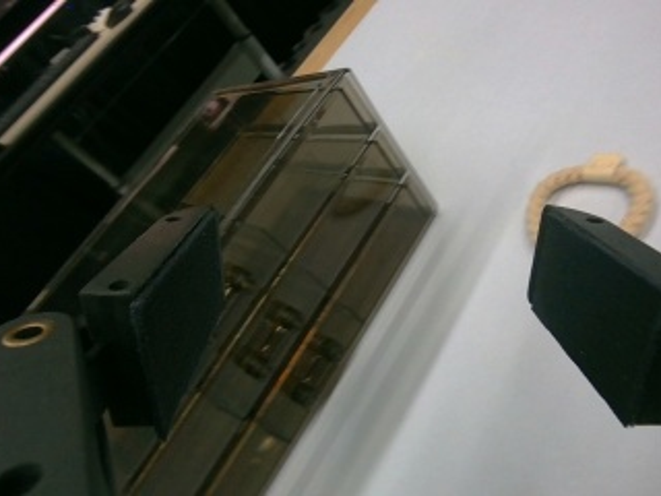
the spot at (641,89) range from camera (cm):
23.4
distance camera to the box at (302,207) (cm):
20.6
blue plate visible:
No.
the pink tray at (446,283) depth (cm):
Not in frame.
